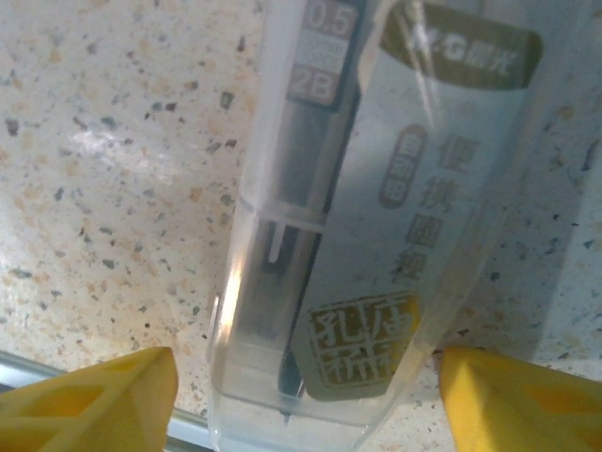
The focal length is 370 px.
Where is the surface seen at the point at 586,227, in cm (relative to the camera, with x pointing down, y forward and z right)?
(0.0, 7.7, 6.0)

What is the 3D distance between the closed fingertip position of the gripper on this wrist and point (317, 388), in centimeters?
1.1

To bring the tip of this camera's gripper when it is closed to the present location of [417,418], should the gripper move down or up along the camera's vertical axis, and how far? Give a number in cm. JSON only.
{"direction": "down", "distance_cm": 1.9}

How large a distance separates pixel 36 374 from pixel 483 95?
5.26 inches

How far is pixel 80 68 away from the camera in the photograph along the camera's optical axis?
7.1 centimetres

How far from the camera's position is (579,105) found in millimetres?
68

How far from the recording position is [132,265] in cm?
8.9

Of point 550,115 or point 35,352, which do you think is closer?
point 550,115

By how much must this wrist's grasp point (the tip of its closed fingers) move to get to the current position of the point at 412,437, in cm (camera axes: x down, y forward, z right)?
(2.6, 1.4, 3.1)

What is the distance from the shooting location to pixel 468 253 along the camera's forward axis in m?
0.066

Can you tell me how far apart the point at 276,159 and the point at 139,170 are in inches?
1.38

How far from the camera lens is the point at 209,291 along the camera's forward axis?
91 millimetres

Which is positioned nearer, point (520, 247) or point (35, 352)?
point (520, 247)

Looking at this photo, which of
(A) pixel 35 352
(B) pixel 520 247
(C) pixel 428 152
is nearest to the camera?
(C) pixel 428 152

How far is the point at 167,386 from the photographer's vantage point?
8.9 cm

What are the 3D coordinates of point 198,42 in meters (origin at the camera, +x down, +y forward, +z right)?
(-0.035, 0.068, -0.019)

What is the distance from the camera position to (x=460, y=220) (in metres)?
0.062

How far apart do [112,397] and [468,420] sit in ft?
0.238

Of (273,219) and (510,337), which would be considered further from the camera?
(510,337)

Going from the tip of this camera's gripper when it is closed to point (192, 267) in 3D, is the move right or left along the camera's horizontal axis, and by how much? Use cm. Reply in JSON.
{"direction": "left", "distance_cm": 2.8}

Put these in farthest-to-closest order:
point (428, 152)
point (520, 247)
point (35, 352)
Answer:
point (35, 352), point (520, 247), point (428, 152)

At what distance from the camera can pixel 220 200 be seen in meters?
0.081

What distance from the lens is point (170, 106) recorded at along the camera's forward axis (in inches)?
2.88

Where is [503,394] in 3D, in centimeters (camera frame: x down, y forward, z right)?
(3.0, 6.7, 3.7)

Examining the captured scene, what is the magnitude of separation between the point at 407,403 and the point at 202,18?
4.14 inches

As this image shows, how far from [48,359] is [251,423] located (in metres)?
0.062
